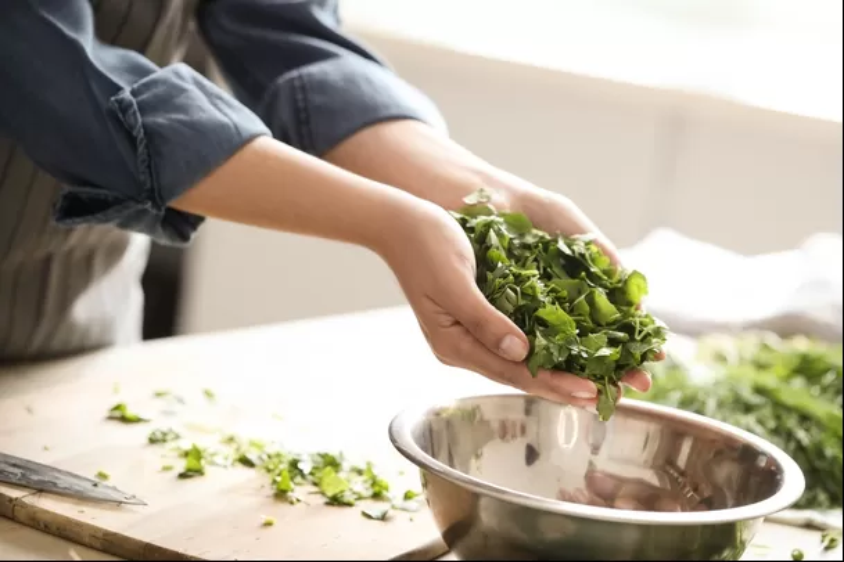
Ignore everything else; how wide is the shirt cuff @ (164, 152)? 0.124 metres
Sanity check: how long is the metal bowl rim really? 0.231 metres
